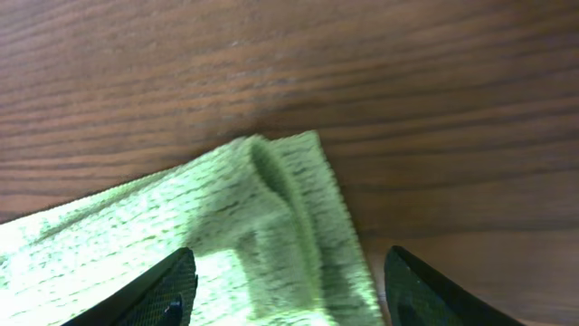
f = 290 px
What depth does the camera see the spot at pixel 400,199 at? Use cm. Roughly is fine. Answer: 10 cm.
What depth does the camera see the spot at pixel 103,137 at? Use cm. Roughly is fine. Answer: 14 cm.
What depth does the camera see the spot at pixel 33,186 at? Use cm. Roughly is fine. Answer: 16 cm.
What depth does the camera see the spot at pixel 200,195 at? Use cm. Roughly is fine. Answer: 12 cm.
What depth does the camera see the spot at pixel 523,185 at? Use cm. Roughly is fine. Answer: 9 cm.
